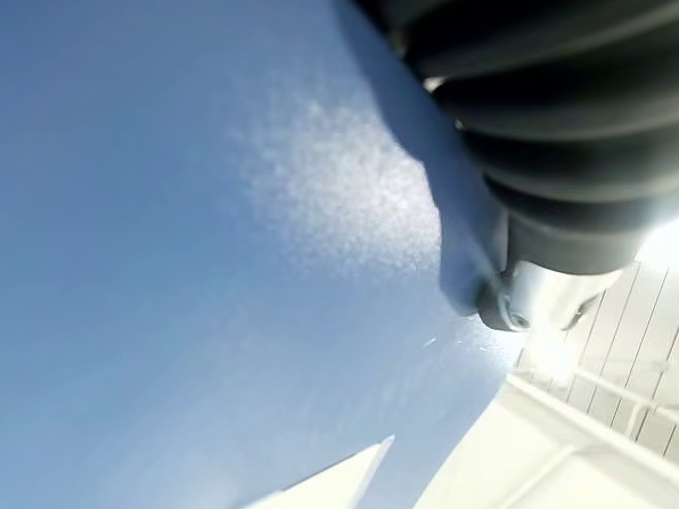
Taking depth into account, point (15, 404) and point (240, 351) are 4cm apart.
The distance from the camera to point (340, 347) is 9cm.
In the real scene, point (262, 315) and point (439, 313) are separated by 6cm, point to point.
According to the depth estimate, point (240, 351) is 9cm from the camera.
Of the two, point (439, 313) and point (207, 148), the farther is point (439, 313).
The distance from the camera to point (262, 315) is 8cm.
